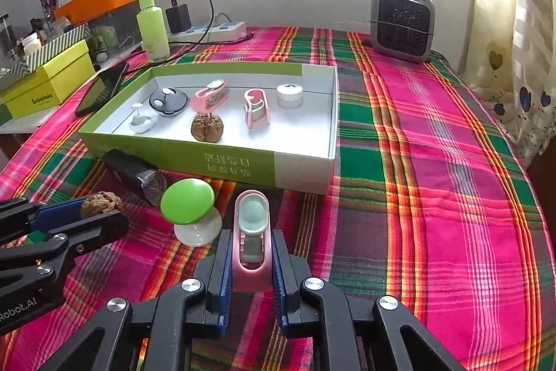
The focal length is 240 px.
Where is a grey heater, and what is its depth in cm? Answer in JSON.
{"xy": [403, 16], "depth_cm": 28.1}
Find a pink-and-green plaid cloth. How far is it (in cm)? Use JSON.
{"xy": [429, 215], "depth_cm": 14.0}
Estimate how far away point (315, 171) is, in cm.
15.1
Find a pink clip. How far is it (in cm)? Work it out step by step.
Pixel: (247, 280)
Opposite edges: (232, 240), (271, 240)
Apparent span = 271 − 232 = 39 px
Actual span ≈ 1.8 cm
Depth = focal length × actual span ÷ apparent span = 240 × 1.8 ÷ 39 = 11.1 cm
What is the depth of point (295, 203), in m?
0.166
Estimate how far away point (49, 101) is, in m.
0.382
